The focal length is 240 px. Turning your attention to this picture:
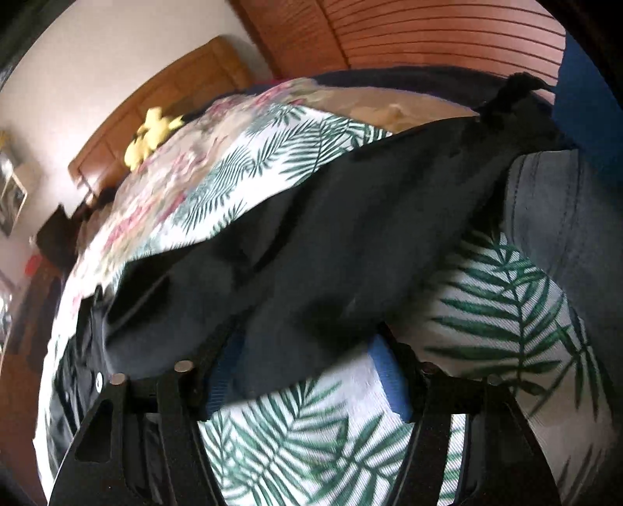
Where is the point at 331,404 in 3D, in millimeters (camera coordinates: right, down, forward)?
(14, 76, 107)

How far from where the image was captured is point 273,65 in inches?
39.47

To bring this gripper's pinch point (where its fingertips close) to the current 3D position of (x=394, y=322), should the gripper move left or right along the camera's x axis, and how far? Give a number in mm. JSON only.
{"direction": "right", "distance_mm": 43}

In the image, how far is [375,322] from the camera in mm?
107

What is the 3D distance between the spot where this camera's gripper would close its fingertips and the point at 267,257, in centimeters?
5.1

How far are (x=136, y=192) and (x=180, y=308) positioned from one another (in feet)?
3.877

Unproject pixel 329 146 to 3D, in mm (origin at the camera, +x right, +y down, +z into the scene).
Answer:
(24, -107, 210)

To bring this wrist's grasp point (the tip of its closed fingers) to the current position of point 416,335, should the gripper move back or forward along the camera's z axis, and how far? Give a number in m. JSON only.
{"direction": "back", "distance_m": 0.029}

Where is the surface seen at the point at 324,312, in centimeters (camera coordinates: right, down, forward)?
(1.0, 2.8, 12.0)

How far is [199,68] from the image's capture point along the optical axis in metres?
1.085

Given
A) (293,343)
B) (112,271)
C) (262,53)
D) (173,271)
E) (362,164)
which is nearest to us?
(293,343)

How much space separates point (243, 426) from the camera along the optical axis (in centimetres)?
12.4

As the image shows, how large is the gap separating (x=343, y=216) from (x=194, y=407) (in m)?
0.118

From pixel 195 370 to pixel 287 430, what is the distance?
7.4 centimetres

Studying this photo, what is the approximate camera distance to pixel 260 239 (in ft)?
0.523

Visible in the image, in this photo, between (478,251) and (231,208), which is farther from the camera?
(231,208)

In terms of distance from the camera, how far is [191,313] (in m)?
0.150

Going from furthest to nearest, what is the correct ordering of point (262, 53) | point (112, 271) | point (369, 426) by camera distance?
1. point (262, 53)
2. point (112, 271)
3. point (369, 426)

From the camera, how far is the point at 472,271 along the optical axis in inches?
3.84

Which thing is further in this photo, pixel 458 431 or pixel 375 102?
pixel 375 102

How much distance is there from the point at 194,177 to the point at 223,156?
0.132m

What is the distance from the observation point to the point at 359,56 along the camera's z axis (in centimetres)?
46.2

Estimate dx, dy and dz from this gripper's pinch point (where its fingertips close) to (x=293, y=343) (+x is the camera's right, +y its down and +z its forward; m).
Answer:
(-0.007, 0.009, -0.009)

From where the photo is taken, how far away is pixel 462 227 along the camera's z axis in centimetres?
9.7

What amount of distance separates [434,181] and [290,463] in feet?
0.580

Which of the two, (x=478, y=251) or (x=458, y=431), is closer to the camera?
(x=458, y=431)
